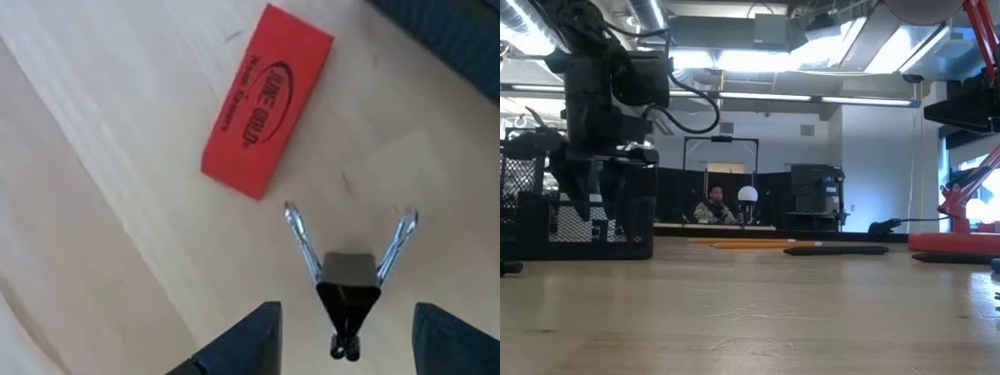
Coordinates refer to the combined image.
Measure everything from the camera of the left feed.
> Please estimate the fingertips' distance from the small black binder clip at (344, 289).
0.3 inches
